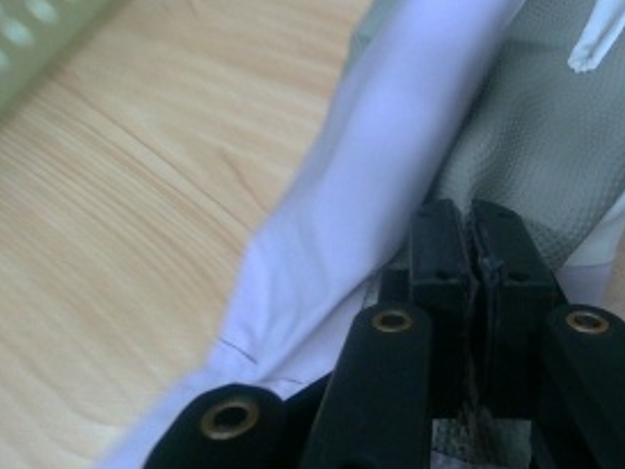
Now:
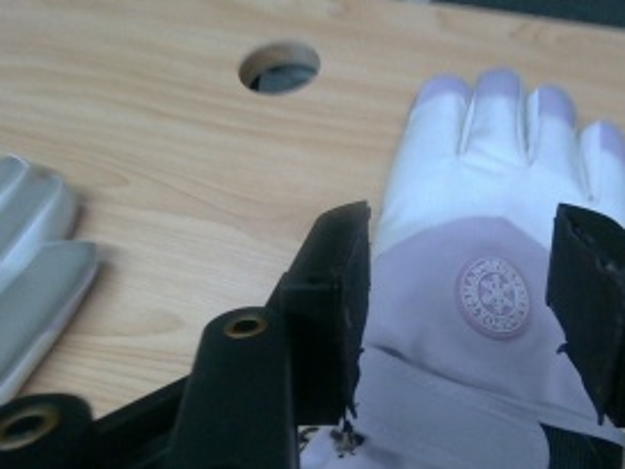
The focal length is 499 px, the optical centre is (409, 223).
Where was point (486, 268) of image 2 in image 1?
out of view
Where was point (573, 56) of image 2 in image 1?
out of view
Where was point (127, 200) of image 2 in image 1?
hidden
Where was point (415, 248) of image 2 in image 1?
out of view
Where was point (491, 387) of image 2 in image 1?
out of view
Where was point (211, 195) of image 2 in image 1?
out of view
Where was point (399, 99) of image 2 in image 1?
out of view
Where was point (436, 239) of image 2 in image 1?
out of view
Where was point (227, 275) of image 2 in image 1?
out of view
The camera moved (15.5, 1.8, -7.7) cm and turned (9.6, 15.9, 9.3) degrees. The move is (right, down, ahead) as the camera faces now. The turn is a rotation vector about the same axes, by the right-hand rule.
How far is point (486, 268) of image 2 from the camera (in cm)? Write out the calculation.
Match in image 1: out of view, so can't triangulate
Depth by eye ≈ 17.8 cm
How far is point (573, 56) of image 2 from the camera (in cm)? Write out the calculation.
Match in image 1: out of view, so can't triangulate
Depth by eye ≈ 30.4 cm
